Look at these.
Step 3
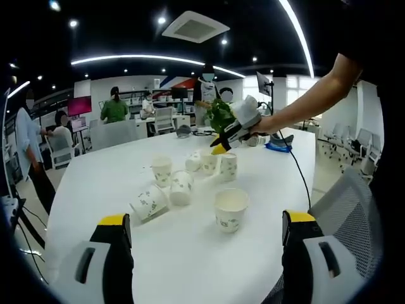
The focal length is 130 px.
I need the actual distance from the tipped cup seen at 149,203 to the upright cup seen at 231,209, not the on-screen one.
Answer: 19.0 centimetres.
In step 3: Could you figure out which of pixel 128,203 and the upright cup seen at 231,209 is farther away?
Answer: Pixel 128,203.
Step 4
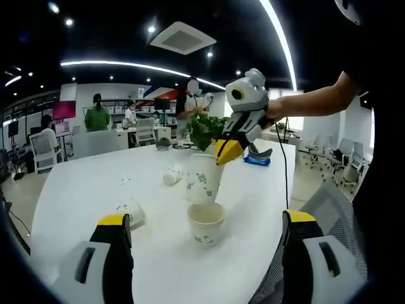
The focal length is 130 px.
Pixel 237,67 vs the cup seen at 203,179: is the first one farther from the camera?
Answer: Yep.
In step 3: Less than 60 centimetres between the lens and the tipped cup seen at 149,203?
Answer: Yep.
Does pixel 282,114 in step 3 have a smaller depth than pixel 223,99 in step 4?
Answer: Yep.
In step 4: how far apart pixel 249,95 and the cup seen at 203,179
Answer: 17.4 centimetres.
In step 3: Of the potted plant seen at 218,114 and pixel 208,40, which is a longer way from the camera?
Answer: Pixel 208,40.
